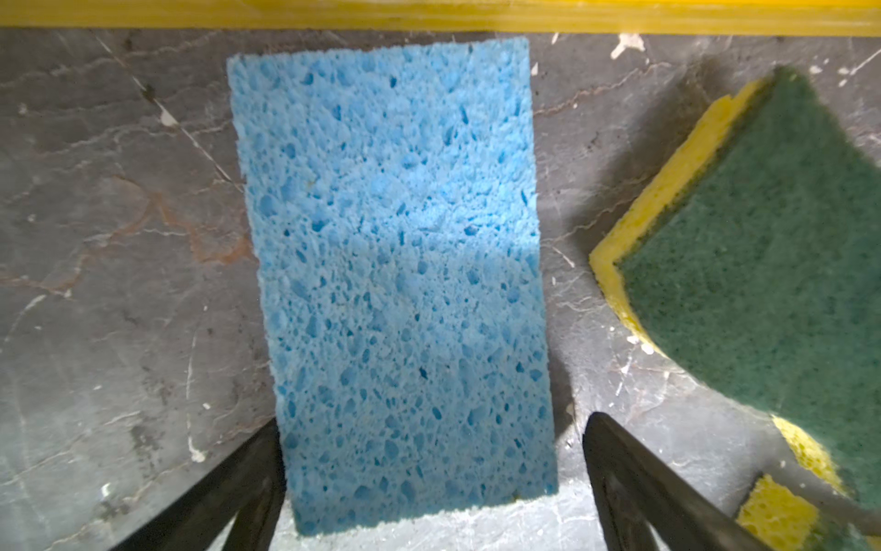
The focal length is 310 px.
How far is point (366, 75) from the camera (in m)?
0.08
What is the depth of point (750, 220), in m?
0.08
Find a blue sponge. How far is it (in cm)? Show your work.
Pixel: (387, 157)
Opposite edges: (377, 49), (408, 516)
Size in the image = √((408 - 377)² + (516 - 49)²) = 468 px
Physical size ≈ 11.7 cm
Distance = focal length × physical size / size in the image = 310 × 11.7 / 468 = 7.8 cm
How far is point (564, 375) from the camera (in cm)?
10.2
